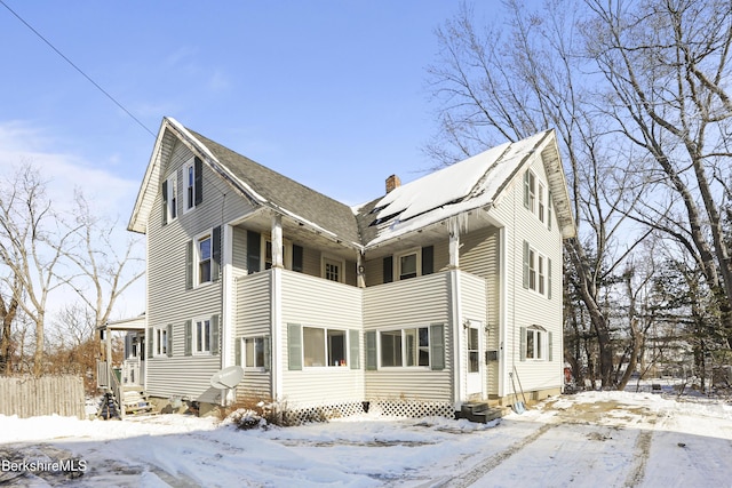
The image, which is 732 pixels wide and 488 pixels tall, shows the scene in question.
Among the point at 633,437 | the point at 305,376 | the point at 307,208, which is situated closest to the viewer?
the point at 633,437

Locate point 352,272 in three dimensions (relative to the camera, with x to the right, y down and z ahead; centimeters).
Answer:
(-49, 106, 1797)

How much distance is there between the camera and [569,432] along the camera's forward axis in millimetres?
10789

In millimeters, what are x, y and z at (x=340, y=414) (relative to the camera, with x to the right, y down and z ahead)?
(-743, 4919, 14000)

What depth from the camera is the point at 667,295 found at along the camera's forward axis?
80.4 feet

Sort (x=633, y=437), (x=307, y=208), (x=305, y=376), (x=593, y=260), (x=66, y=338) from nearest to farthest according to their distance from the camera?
(x=633, y=437) < (x=305, y=376) < (x=307, y=208) < (x=593, y=260) < (x=66, y=338)

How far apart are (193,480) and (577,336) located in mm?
23126

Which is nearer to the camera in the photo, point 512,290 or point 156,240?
point 512,290

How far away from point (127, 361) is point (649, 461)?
21002 millimetres

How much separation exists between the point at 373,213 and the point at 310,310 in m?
6.55

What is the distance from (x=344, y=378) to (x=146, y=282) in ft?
30.3

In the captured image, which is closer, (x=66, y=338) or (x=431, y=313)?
(x=431, y=313)

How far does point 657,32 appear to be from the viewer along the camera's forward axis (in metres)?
13.1

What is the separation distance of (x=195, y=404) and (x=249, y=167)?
7873 millimetres

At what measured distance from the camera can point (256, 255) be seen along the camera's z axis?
14930mm

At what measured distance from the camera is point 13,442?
10172 mm

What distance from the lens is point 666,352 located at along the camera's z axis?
74.8 feet

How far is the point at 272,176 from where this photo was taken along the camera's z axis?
17438mm

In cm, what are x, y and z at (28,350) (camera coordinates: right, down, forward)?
(-2398, 755, 3441)

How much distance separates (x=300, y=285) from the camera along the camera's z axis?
44.4 ft

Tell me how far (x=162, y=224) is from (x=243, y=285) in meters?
6.09

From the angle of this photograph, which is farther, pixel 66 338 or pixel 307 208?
pixel 66 338

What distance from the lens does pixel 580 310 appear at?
2728 centimetres
